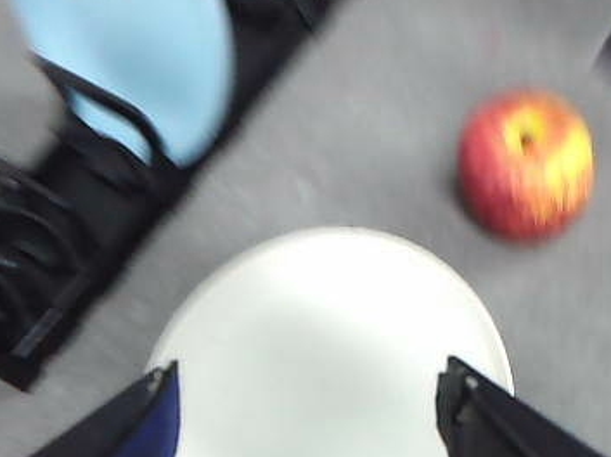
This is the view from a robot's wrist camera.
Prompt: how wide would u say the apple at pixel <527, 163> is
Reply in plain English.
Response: Roughly 2.8 inches.

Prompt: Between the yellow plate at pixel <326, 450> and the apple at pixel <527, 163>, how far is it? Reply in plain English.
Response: About 7.2 inches, straight-line.

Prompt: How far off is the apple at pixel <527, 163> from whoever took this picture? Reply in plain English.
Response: Estimated at 15.8 inches.

